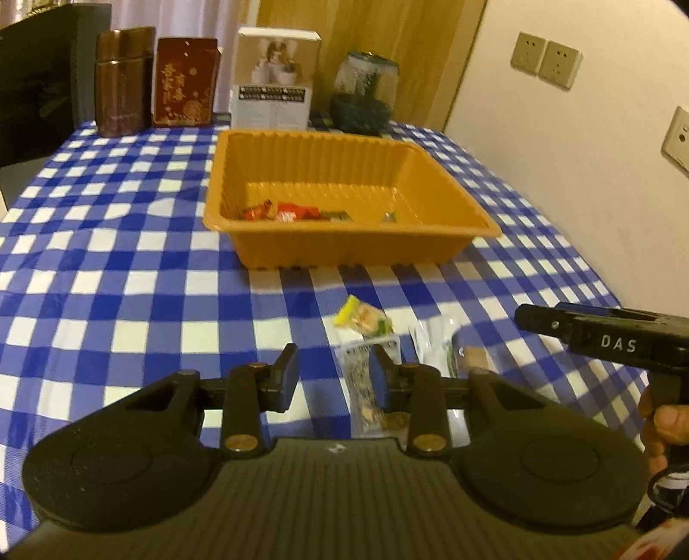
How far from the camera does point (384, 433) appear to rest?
0.571 ft

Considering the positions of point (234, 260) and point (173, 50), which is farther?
point (173, 50)

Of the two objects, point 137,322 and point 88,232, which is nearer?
point 137,322

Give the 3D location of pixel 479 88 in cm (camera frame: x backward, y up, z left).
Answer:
(-63.0, 44.6, -34.7)

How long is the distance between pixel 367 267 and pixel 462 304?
102 mm

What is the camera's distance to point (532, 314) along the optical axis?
0.19 m

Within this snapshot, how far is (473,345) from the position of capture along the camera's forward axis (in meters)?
0.26

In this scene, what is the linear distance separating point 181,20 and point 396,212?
1358 mm

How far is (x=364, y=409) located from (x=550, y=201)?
0.56 meters

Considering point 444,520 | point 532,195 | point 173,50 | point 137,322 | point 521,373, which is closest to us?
point 444,520

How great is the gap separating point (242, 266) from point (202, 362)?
10.3 centimetres

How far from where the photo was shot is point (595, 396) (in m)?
0.23

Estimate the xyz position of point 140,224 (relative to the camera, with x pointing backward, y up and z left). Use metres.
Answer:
(-0.289, 0.050, 0.205)

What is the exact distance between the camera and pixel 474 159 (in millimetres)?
672

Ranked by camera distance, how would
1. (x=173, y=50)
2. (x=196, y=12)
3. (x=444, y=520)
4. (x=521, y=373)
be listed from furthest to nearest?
1. (x=196, y=12)
2. (x=173, y=50)
3. (x=521, y=373)
4. (x=444, y=520)

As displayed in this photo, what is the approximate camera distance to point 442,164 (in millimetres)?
581

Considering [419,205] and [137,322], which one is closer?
[137,322]

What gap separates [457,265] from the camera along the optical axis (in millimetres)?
347

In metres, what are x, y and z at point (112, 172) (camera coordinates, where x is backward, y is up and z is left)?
(-0.350, 0.138, 0.308)

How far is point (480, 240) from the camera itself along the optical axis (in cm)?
40.2

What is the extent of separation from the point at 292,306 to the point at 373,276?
0.09 m

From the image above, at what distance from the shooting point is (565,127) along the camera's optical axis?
1.444 ft

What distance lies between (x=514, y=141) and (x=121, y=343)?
0.73 metres
